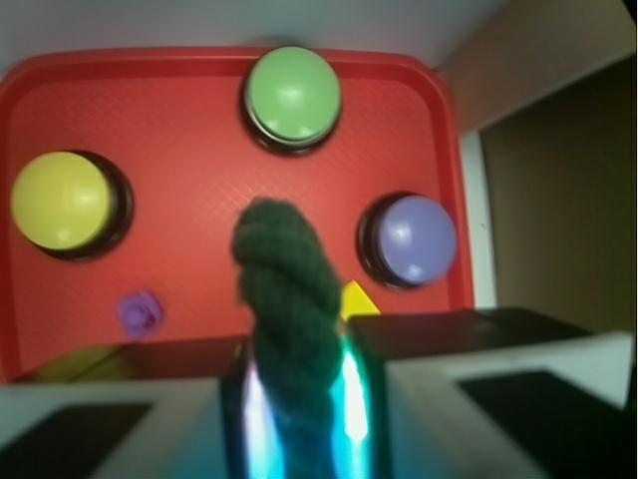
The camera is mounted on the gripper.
### Give the depth of the red tray @ (178,111) relative to the camera. Measure in millimetres. Just the number.
271

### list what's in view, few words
Red tray, round push buttons, dark green twisted item, small purple and yellow pieces, gripper

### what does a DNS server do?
It translates domain names into IP addresses so computers can find each other on a network.

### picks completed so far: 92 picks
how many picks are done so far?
92 picks are done so far.

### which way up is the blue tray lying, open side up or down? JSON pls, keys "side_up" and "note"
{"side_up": "open side", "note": "the tray is red, not blue"}

### Could you estimate how far point (310,187) is from the camera (millimetres)? Just the number.
287

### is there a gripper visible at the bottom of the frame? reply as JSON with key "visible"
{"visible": true}

### For this photo, is point (44,311) or point (408,125) closer to the camera?
point (44,311)

### the depth at point (77,24) (millimetres)? Just the number.
224

